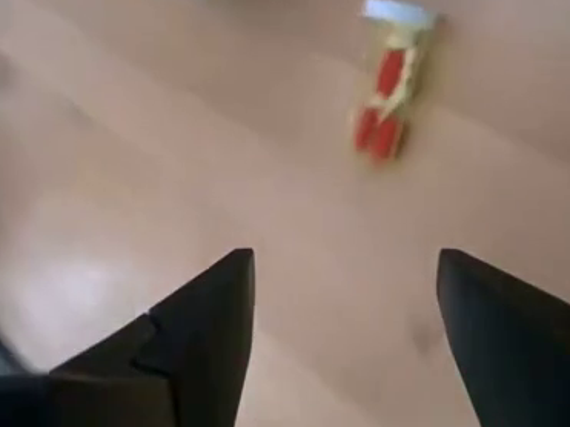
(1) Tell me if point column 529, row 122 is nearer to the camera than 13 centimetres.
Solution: no
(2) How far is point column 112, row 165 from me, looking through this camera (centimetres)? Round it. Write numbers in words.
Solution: thirty-one centimetres
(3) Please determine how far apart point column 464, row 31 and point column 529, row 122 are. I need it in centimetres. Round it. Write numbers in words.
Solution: four centimetres
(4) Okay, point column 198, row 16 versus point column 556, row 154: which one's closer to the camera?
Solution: point column 556, row 154
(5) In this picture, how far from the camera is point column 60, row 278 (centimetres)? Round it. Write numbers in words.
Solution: thirty-seven centimetres
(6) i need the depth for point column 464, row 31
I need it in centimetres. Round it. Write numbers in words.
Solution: eighteen centimetres
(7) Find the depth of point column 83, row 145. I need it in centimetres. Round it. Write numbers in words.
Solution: thirty-two centimetres
